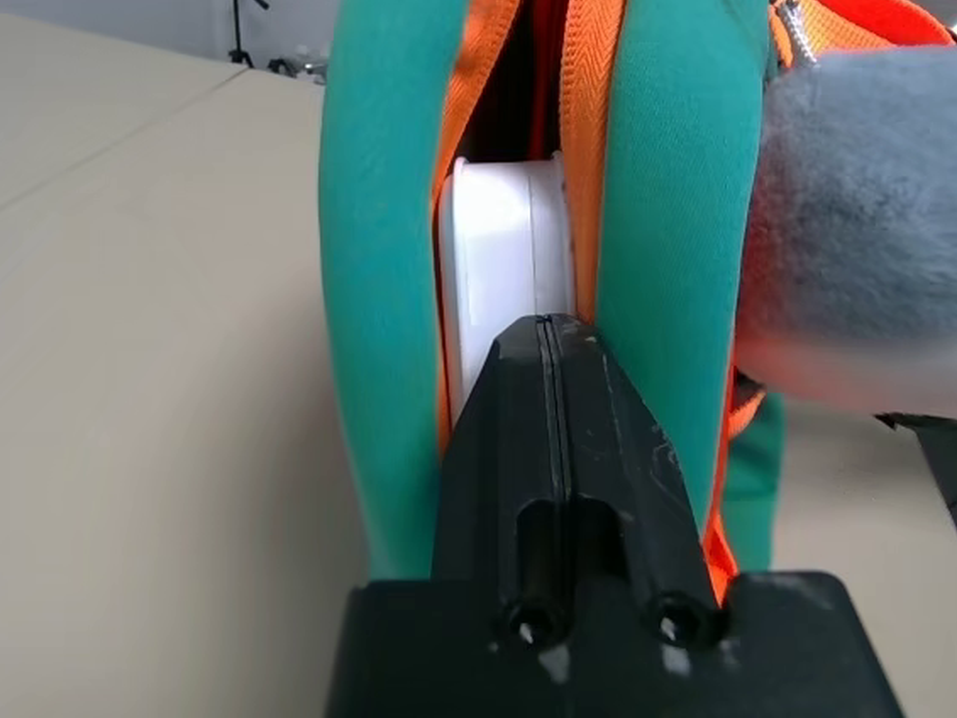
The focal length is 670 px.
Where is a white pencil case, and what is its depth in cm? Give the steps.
Location: (502, 246)
Opposite edges: (443, 289), (572, 280)
Apparent size = sqrt((572 - 443)^2 + (289 - 280)^2) = 129 px
Physical size: about 2.4 cm
Distance from the camera = focal length * physical size / apparent size = 670 * 2.4 / 129 = 12.5 cm
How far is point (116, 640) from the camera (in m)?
0.227
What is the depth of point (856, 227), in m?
0.114
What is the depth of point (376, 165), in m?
0.123
